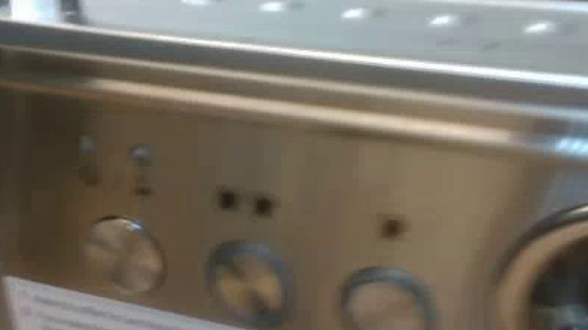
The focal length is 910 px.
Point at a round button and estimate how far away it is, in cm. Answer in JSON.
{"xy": [122, 250], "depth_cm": 19.9}
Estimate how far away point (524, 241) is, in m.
0.160
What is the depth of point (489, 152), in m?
0.155
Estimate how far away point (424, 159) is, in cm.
16.0
